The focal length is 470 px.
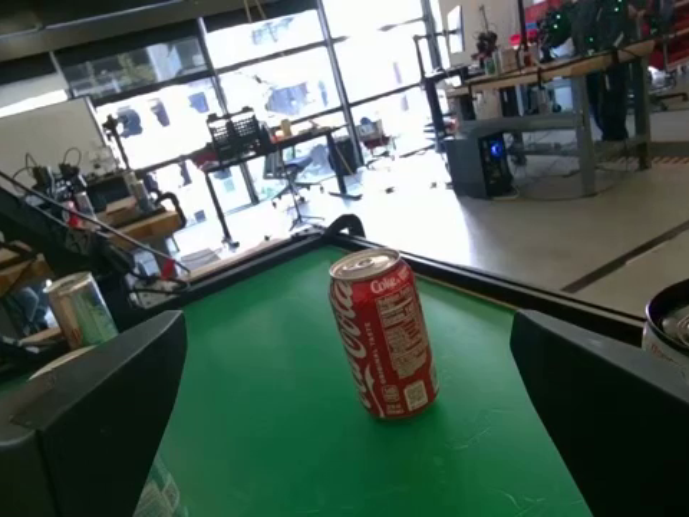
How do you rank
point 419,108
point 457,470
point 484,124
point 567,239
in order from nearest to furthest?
point 457,470 → point 567,239 → point 484,124 → point 419,108

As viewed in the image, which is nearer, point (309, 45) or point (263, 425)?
point (263, 425)

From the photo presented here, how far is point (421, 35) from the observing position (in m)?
4.58

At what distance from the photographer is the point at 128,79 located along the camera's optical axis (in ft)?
13.19

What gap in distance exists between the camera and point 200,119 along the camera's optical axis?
4209 mm

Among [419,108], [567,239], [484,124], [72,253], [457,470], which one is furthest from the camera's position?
[419,108]

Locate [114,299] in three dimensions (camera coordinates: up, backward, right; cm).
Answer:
(-6.2, -68.3, -34.9)

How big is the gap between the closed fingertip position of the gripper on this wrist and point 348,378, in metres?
0.32

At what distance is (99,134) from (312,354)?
3.96m

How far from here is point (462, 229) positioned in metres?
2.93

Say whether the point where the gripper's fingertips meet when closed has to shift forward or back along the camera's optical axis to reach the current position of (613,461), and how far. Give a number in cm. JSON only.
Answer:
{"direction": "back", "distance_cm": 2.4}

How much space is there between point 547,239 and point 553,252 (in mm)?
180

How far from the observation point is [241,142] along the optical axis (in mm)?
3460

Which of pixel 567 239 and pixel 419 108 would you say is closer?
pixel 567 239

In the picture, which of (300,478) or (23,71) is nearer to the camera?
(300,478)

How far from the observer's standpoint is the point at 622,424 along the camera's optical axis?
0.276 feet

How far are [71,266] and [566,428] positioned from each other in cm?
69.1

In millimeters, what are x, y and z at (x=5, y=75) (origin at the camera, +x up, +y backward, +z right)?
(1503, -3639, -2788)

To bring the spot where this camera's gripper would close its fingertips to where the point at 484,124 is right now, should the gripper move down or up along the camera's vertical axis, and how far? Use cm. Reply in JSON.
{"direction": "up", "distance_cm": 98.1}

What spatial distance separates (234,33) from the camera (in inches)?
169.63

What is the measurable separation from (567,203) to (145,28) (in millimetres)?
3732

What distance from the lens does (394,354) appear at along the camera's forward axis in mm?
324

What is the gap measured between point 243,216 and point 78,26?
2100 millimetres

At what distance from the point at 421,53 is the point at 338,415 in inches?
185.91

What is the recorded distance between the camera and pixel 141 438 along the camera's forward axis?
0.254 ft

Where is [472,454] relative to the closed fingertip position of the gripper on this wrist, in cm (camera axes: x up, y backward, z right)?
(-10.6, -19.0, 7.7)

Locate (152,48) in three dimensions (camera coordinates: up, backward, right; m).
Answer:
(1.891, -4.074, -1.726)
